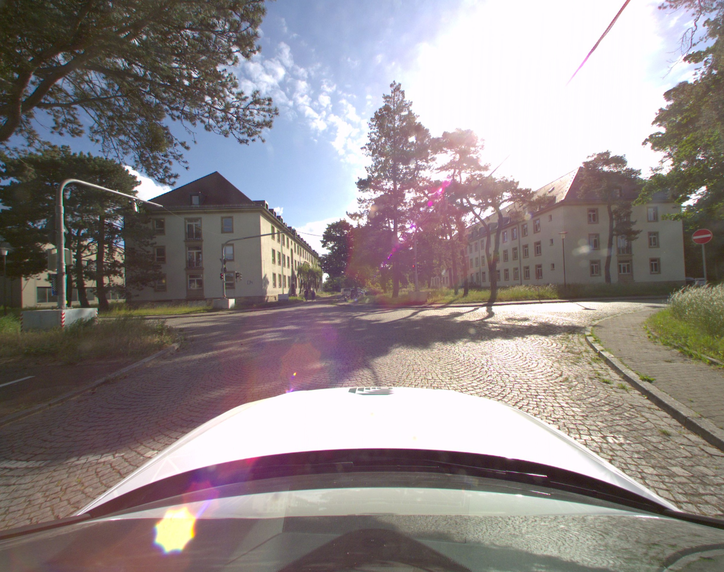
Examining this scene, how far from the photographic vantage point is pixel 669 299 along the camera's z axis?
843cm

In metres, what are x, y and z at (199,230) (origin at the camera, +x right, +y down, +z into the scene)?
(-23.27, -7.47, 37.58)

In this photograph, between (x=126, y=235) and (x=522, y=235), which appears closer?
(x=126, y=235)

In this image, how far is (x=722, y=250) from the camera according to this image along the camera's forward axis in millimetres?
50190

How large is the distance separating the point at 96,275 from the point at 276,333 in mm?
26180

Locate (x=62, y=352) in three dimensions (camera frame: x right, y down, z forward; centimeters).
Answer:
(-723, 159, 644)

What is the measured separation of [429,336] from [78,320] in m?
13.1

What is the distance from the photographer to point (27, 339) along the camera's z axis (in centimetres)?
824

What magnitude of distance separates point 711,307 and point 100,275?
1501 inches

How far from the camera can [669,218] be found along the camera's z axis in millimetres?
14284

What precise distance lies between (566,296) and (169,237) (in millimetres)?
43063

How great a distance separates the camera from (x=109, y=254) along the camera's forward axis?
2919 cm

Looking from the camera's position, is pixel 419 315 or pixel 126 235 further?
pixel 126 235

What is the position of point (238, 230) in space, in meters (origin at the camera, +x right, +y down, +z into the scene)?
(-16.14, -6.72, 33.99)

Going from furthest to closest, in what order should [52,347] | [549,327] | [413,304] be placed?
1. [413,304]
2. [549,327]
3. [52,347]

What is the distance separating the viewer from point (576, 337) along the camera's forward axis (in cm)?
785

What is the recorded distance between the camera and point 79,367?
5.64 m

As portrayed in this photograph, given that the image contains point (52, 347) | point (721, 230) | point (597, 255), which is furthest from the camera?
point (721, 230)

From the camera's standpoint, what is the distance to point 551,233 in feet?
127

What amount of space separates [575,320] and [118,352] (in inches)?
590

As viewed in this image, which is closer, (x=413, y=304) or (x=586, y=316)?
(x=586, y=316)

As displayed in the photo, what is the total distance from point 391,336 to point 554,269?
130 feet

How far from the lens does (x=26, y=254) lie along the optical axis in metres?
23.7
